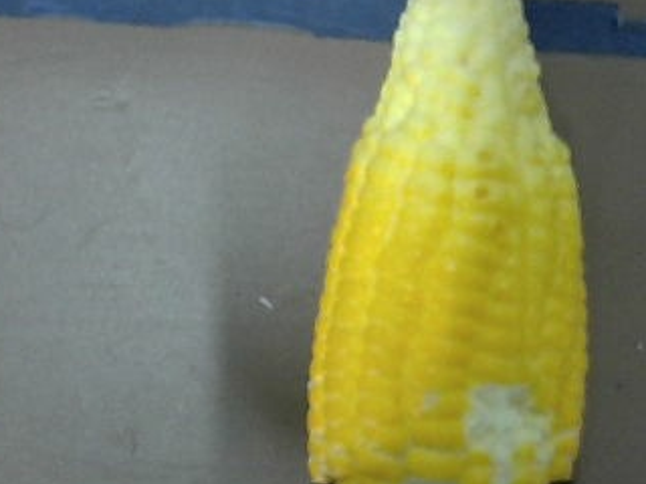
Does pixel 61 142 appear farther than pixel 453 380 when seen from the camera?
Yes

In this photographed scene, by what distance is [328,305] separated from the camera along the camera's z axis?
161 millimetres

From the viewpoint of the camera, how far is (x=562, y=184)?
0.15 meters

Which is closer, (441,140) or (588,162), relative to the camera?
(441,140)

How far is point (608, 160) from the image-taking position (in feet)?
0.58

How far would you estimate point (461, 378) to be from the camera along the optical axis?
0.14m

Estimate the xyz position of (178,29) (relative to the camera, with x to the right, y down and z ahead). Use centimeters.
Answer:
(-2.7, -4.0, 17.6)

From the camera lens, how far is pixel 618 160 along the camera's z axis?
0.581 feet

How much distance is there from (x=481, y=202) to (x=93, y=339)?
0.08 meters

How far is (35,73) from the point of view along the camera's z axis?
0.584 feet

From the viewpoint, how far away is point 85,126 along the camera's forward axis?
0.588 ft

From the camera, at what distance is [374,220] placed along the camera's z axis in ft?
0.50

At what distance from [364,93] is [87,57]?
0.05 m

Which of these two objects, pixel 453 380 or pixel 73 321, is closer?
pixel 453 380

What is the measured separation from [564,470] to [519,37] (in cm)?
7.2

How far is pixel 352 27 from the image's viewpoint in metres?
0.17

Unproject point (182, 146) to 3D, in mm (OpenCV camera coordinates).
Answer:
(-27, -18, 179)

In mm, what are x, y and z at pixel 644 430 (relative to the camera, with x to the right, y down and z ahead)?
(64, 38, 185)

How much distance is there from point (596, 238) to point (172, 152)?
0.273 ft

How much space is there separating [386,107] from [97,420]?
86 millimetres
